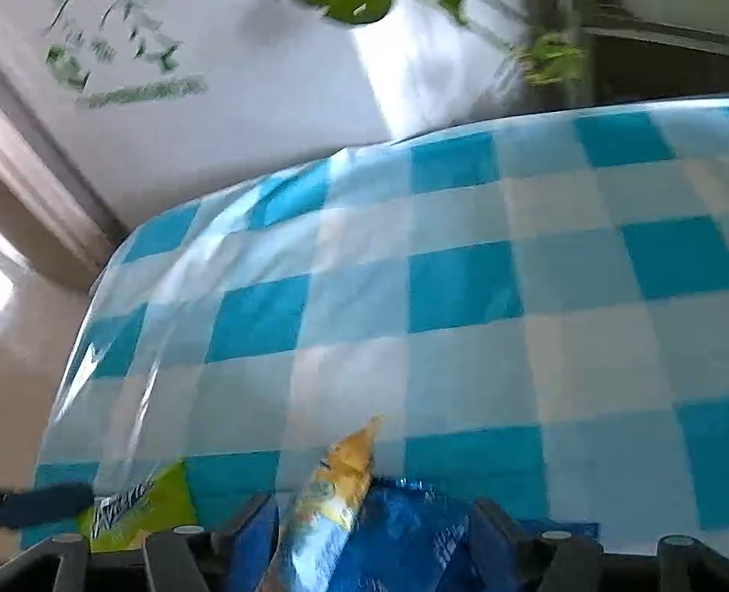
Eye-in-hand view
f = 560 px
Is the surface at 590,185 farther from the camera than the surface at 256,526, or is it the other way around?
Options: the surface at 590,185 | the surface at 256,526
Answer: the surface at 590,185
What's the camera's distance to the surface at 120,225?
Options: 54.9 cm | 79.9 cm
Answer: 79.9 cm
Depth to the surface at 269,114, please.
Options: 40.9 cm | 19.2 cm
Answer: 40.9 cm
